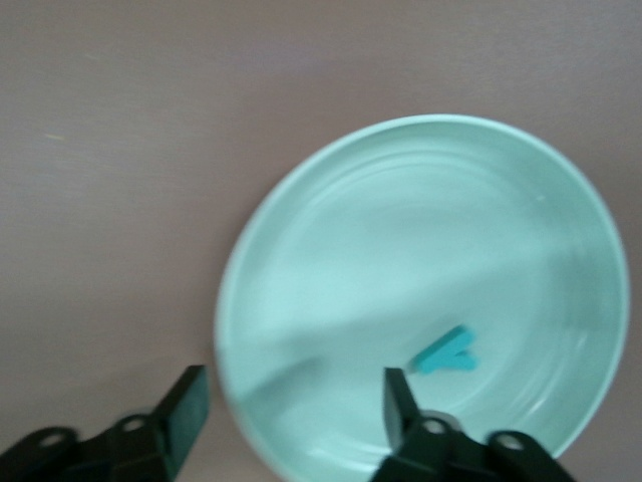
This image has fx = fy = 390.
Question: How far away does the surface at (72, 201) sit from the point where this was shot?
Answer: 181 mm

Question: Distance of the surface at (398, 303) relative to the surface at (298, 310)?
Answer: 52 mm

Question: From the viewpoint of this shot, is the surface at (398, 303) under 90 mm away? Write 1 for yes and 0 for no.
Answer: 0

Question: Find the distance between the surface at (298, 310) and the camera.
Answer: 193 mm

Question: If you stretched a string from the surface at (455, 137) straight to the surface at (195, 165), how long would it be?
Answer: 122 mm

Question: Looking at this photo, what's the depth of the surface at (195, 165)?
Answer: 185 mm

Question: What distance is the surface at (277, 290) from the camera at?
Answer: 187 mm

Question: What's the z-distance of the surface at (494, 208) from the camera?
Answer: 197 mm

